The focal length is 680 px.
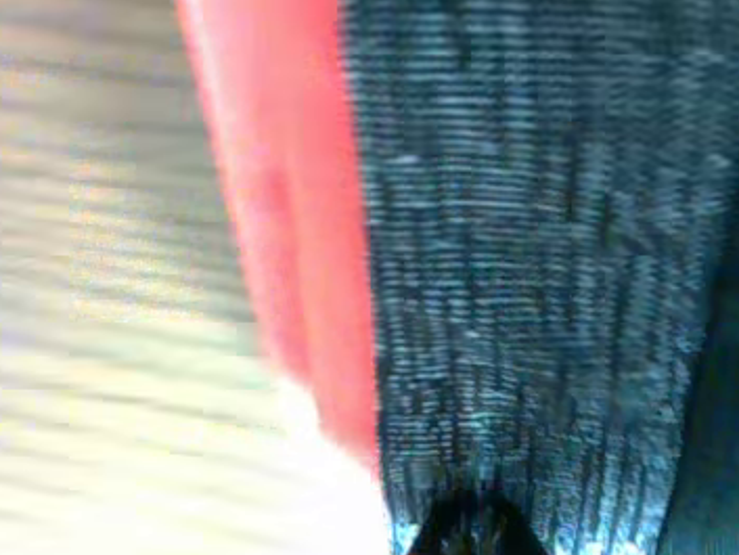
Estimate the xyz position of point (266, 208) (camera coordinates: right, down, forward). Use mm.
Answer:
(-12, -8, 86)

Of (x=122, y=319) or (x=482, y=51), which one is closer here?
(x=482, y=51)

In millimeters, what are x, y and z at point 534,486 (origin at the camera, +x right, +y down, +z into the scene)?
(25, 32, 99)

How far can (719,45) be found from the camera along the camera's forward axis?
0.070 metres

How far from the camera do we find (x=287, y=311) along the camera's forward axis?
0.298 ft

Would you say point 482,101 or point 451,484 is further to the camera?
point 451,484

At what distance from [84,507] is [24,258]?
0.145ft

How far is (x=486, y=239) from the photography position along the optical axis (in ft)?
0.281

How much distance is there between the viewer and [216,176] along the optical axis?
0.084 m

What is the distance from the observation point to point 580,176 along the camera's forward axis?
81 millimetres

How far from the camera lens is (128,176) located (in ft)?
0.282

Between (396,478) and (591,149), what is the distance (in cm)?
5.4

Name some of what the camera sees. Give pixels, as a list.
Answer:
- grey ribbed band (532, 235)

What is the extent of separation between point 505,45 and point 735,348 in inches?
2.06

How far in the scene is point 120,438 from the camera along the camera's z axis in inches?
4.19

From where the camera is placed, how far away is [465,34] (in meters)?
0.075
